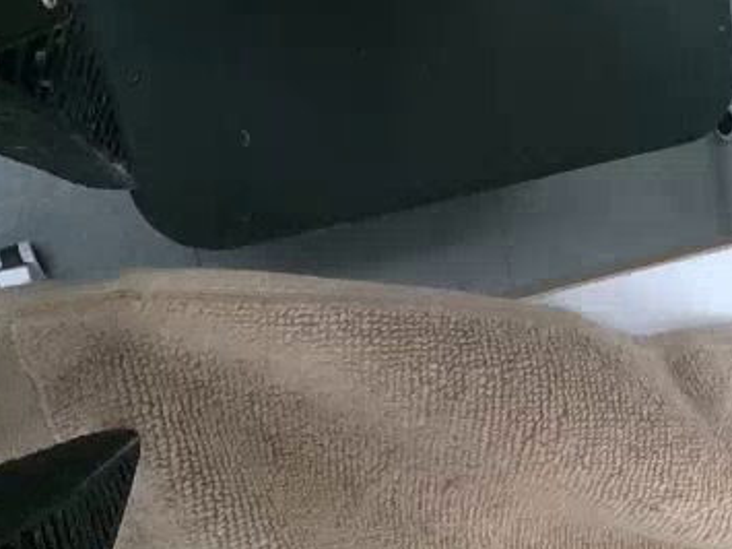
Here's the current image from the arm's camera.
lens-to-spot at pixel 541,75 distance: 74.2cm
real distance the spot at pixel 687,440 to the spot at pixel 442,234: 84.8cm
distance the spot at pixel 613,483 to the spot at pixel 467,252: 86.6cm
viewer distance to the spot at pixel 126,397: 20.1cm
closest between the spot at pixel 687,440 and the spot at pixel 442,234: The spot at pixel 687,440
depth reading for the spot at pixel 611,58: 76.2cm
